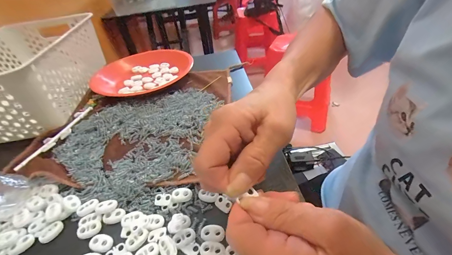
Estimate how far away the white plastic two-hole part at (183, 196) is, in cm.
24.8
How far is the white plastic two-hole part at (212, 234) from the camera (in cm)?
21.5
